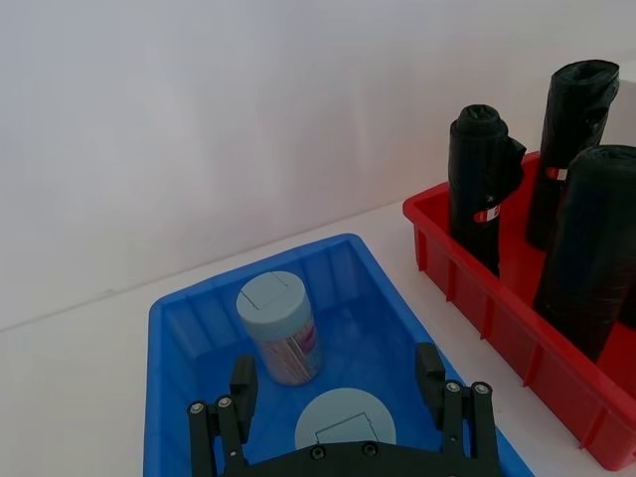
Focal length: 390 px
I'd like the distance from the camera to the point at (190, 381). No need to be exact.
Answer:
Approximately 12 inches.
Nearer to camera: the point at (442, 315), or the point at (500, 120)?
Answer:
the point at (500, 120)
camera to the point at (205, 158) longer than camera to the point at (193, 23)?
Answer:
yes
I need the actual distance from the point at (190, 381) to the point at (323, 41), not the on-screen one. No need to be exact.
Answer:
12 inches
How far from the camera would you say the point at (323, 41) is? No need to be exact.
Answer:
The depth is 14 inches.
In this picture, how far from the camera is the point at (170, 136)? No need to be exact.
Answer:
About 14 inches from the camera.
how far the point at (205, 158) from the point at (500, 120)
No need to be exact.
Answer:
~10 inches
